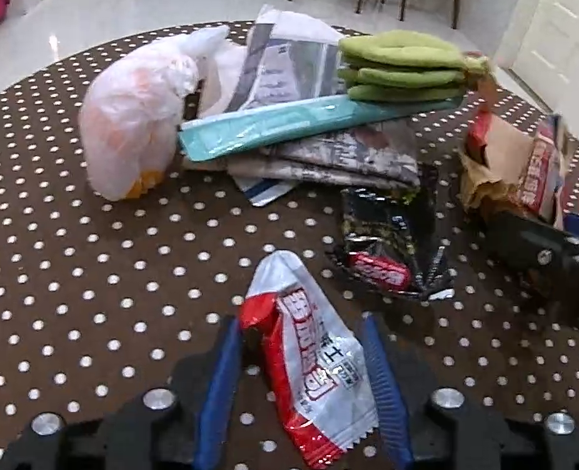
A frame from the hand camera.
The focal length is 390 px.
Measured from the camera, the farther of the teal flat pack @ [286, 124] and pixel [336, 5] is pixel [336, 5].
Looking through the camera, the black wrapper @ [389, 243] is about 0.14 m away.
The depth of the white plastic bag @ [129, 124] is 0.13 m.
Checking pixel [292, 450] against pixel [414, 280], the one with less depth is pixel [292, 450].
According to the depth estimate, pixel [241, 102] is 0.19 m from the camera.
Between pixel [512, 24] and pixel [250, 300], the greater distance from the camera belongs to pixel [512, 24].
